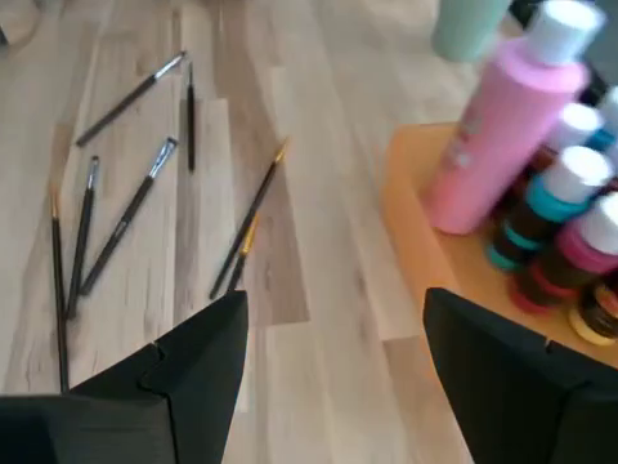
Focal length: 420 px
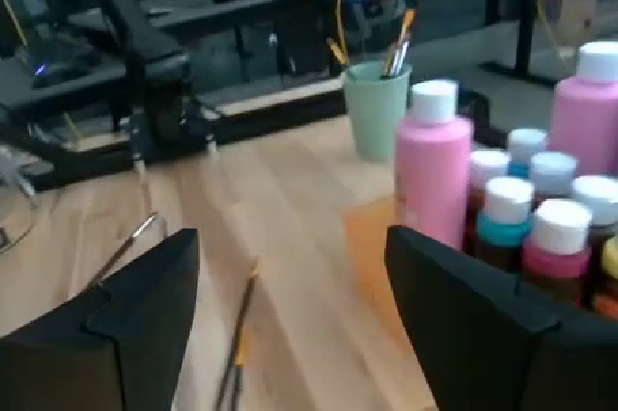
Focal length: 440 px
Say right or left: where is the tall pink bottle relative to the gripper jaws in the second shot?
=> Right
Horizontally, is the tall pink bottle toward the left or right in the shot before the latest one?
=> Right
